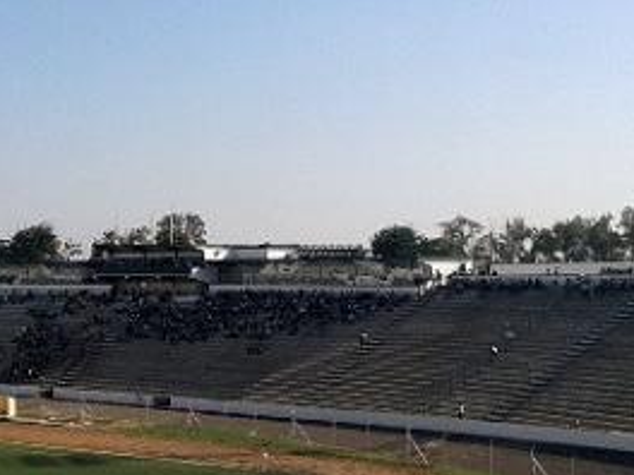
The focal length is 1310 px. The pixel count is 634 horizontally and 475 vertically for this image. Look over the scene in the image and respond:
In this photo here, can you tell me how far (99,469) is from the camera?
54.5 meters

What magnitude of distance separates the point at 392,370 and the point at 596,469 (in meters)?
20.6

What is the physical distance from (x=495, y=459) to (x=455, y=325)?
2204 centimetres

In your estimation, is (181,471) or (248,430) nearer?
(181,471)

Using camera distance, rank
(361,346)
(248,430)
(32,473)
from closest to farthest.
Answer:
(32,473), (248,430), (361,346)

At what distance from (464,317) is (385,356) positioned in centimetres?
613

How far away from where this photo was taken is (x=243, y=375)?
3118 inches

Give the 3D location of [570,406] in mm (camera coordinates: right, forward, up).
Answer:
(12263, 64958, -8293)

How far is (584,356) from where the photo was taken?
231ft

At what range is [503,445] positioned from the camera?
6173cm

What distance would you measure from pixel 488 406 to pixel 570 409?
4475 mm

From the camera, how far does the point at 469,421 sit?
6569cm

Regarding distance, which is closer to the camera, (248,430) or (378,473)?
(378,473)

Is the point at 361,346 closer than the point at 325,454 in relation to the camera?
No

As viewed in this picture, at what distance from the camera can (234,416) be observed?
73.3 metres

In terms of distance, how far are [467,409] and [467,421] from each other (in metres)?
1.93

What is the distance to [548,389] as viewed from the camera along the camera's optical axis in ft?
222

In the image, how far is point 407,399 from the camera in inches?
2760

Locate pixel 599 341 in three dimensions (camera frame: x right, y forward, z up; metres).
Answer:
(14.95, 71.66, -5.65)

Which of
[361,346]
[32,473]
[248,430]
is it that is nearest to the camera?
[32,473]

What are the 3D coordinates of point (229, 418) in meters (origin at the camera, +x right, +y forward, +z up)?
(-4.87, 72.69, -10.14)

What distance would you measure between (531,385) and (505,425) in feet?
15.5

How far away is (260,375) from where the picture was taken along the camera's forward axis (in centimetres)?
7869
